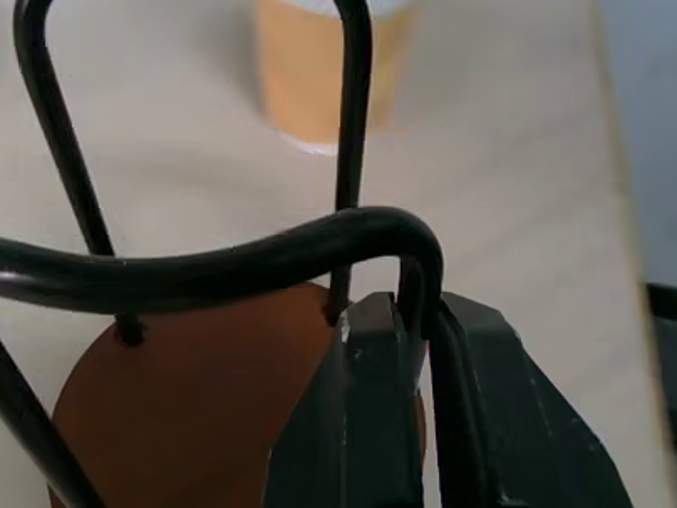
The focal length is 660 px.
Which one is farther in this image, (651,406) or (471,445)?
(651,406)

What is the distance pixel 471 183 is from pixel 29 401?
0.684ft

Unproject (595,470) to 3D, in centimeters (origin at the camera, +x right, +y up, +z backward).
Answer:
(2.5, -2.1, -6.3)

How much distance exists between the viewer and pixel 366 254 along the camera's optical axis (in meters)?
0.07

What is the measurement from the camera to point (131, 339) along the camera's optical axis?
0.15 meters

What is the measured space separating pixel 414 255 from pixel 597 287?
0.599 feet

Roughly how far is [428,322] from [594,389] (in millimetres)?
149

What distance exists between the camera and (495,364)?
7.4 centimetres

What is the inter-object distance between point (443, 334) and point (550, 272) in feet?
0.57

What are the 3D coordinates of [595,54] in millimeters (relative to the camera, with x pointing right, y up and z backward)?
(130, 101, -334)

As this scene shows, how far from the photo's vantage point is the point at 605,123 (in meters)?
0.30

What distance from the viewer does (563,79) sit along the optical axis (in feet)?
1.05

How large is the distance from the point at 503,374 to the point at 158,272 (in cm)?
3.9

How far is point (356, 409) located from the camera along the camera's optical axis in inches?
2.62

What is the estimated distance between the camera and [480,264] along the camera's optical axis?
0.808 feet

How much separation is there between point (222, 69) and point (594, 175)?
0.17m

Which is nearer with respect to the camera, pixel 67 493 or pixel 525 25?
pixel 67 493

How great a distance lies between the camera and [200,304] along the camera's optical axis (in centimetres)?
7.0

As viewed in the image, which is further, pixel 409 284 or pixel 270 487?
pixel 409 284

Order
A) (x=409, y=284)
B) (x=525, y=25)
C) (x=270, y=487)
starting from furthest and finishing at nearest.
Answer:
(x=525, y=25), (x=409, y=284), (x=270, y=487)

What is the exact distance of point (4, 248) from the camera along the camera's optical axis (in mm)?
73

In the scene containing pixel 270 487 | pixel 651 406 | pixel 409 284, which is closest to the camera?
pixel 270 487

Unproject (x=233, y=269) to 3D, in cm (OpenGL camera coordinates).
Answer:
(-1.1, -0.2, -7.0)
